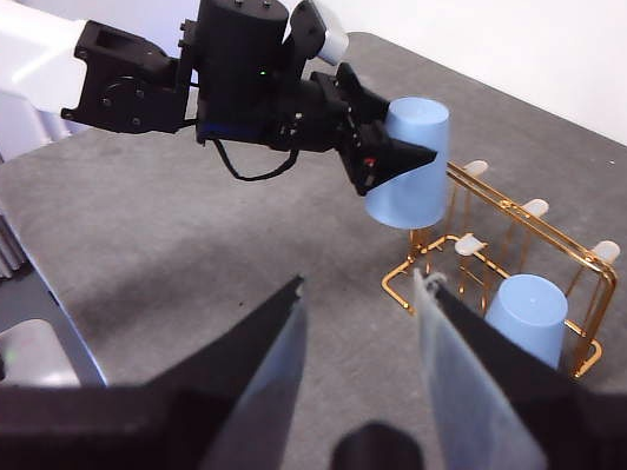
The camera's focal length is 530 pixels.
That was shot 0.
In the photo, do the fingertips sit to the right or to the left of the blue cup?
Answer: left
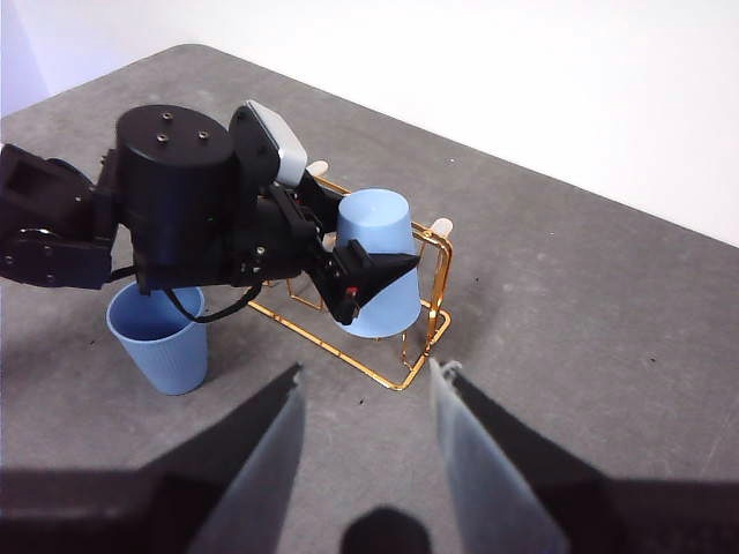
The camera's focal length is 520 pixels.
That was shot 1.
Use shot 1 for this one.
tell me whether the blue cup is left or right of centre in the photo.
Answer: left
